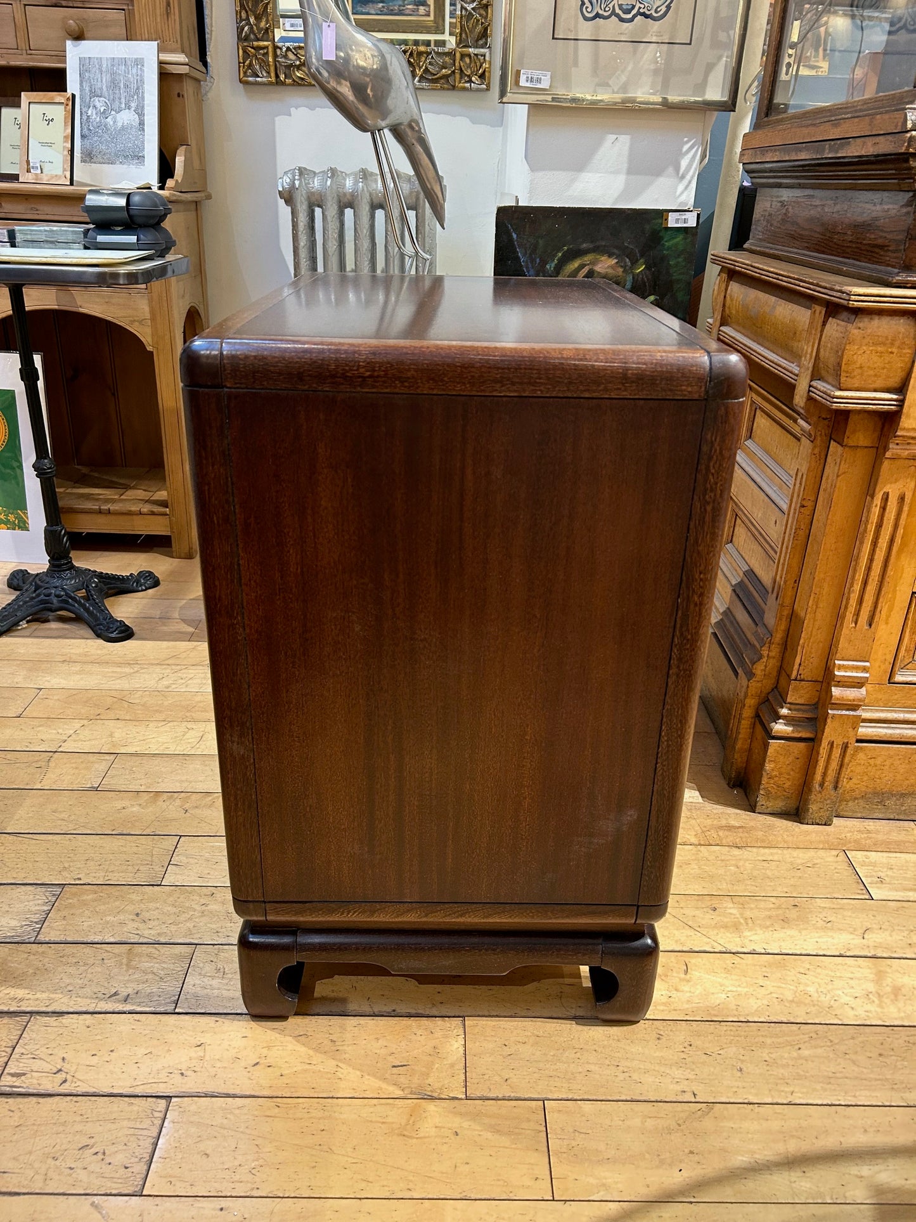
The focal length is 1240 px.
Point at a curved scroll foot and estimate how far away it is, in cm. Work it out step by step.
Pixel: (269, 971)
Edges: (262, 926), (275, 1017)
Size in pixels = sqrt((275 - 262)^2 + (1017 - 926)^2) = 92 px
Actual size: about 11.4 cm
Depth = focal length * actual size / size in pixels = 1240 * 11.4 / 92 = 153.7 cm
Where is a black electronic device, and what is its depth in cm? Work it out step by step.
Pixel: (131, 238)
Edges: (83, 238), (174, 240)
Size in pixels = sqrt((174 - 83)^2 + (240 - 238)^2) = 91 px
Actual size: about 17.6 cm
Depth = focal length * actual size / size in pixels = 1240 * 17.6 / 91 = 239.8 cm
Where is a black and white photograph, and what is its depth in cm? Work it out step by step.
Pixel: (115, 113)
Edges: (111, 43), (118, 186)
Size in pixels = sqrt((118 - 111)^2 + (186 - 43)^2) = 143 px
Actual size: about 32.4 cm
Depth = focal length * actual size / size in pixels = 1240 * 32.4 / 143 = 281.0 cm
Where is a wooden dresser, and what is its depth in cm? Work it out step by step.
Pixel: (457, 617)
Edges: (445, 971), (469, 281)
Size in pixels = sqrt((469 - 445)^2 + (971 - 281)^2) = 690 px
Actual size: about 75.5 cm
Depth = focal length * actual size / size in pixels = 1240 * 75.5 / 690 = 135.7 cm
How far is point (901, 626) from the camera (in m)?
1.919
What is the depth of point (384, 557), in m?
1.314
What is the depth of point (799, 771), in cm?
202.2
